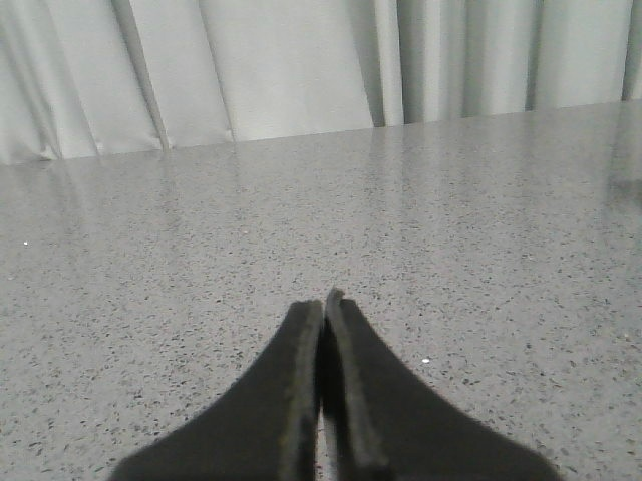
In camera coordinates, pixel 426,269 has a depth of 31 centimeters.
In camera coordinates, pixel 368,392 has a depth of 8 centimeters.
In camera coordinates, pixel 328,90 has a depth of 66 centimeters.
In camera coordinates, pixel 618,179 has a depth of 42 centimeters.
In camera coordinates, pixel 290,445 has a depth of 6 centimeters.
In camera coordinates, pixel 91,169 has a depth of 61 centimeters.
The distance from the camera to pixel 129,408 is 22 centimeters.
